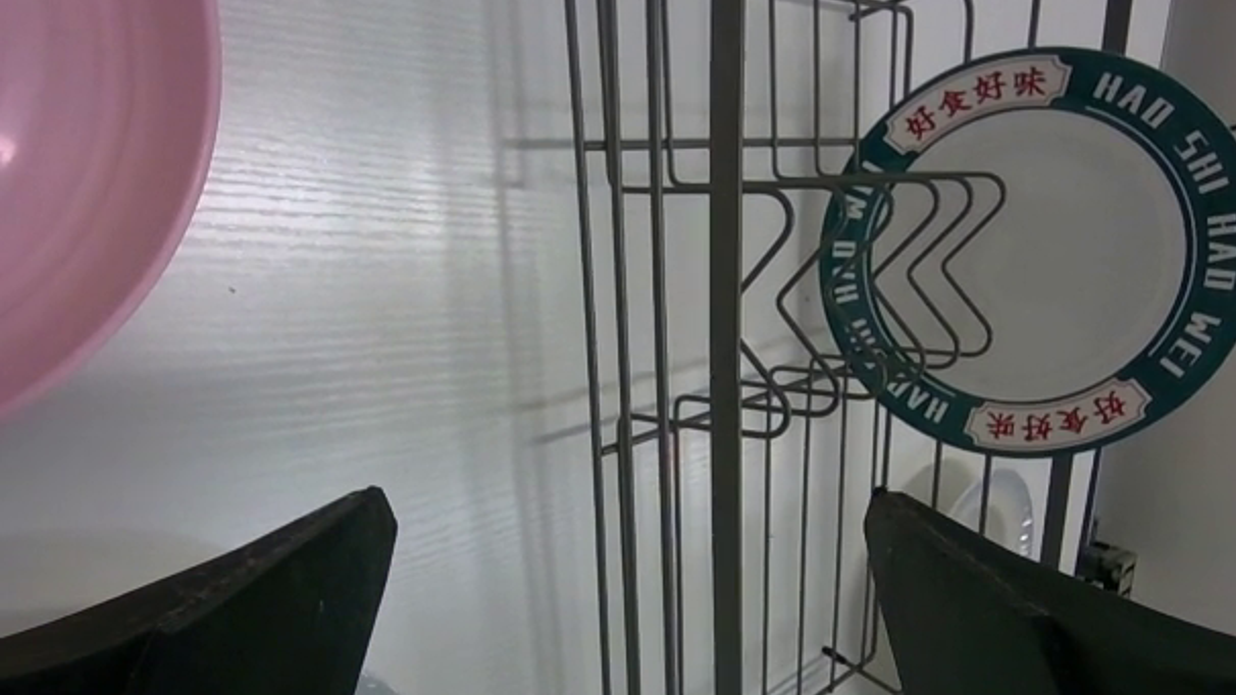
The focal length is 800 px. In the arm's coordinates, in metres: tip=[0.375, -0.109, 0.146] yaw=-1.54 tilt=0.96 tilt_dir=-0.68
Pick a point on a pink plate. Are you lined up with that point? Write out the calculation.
Pink plate: at (111, 47)
Where the gripper would land if lowered straight down: (331, 402)
Gap right in the image ≈ -0.049 m
Gap up in the image ≈ 0.095 m
Image right, in the arm's axes = (cos(yaw), sin(yaw)) = (cos(-1.54), sin(-1.54)) = (0.031, -1.000)
Image up, in the arm's axes = (-sin(yaw), cos(yaw)) = (1.000, 0.031)
Move = gap right × image right + gap up × image up = -0.049 × (0.031, -1.000) + 0.095 × (1.000, 0.031) = (0.093, 0.052) m
Target = tip + move = (0.375, -0.109) + (0.093, 0.052) = (0.468, -0.057) m
Length of the move = √(0.093² + 0.052²) = 0.107 m
Lined up (within 0.02 m)? 0.107 ≥ 0.02, so no
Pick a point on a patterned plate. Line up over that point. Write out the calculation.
Patterned plate: at (1035, 302)
Where the gripper would land if lowered straight down: (331, 402)
Gap right in the image ≈ 0.285 m
Gap up in the image ≈ 0.020 m
Image right, in the arm's axes = (cos(yaw), sin(yaw)) = (cos(-1.54), sin(-1.54)) = (0.031, -1.000)
Image up, in the arm's axes = (-sin(yaw), cos(yaw)) = (1.000, 0.031)
Move = gap right × image right + gap up × image up = 0.285 × (0.031, -1.000) + 0.020 × (1.000, 0.031) = (0.029, -0.284) m
Target = tip + move = (0.375, -0.109) + (0.029, -0.284) = (0.404, -0.393) m
Length of the move = √(0.029² + (-0.284)²) = 0.285 m
Lined up before the move (within 0.02 m)? 0.285 ≥ 0.02, so no
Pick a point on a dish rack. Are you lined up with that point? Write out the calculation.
Dish rack: at (737, 612)
Where the gripper would land if lowered straight down: (331, 402)
Gap right in the image ≈ 0.072 m
Gap up in the image ≈ -0.059 m
Image right, in the arm's axes = (cos(yaw), sin(yaw)) = (cos(-1.54), sin(-1.54)) = (0.031, -1.000)
Image up, in the arm's axes = (-sin(yaw), cos(yaw)) = (1.000, 0.031)
Move = gap right × image right + gap up × image up = 0.072 × (0.031, -1.000) + (-0.059) × (1.000, 0.031) = (-0.057, -0.074) m
Target = tip + move = (0.375, -0.109) + (-0.057, -0.074) = (0.318, -0.183) m
Length of the move = √((-0.057)² + (-0.074)²) = 0.093 m
Lined up (within 0.02 m)? 0.093 ≥ 0.02, so no
